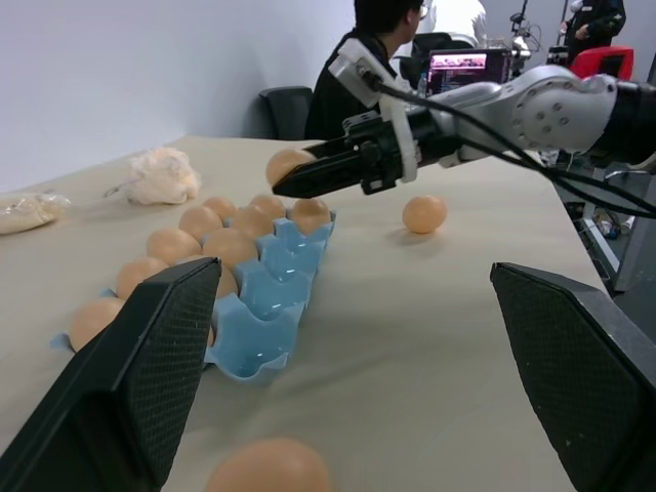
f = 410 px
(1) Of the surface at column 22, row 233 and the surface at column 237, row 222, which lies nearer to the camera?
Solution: The surface at column 237, row 222.
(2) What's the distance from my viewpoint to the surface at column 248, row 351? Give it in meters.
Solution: About 0.229 m.
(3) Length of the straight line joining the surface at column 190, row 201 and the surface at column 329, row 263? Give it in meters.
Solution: About 0.271 m.
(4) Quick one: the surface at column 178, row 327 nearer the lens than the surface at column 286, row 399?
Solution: Yep.
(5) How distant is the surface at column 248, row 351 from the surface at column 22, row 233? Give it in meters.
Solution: About 0.399 m.
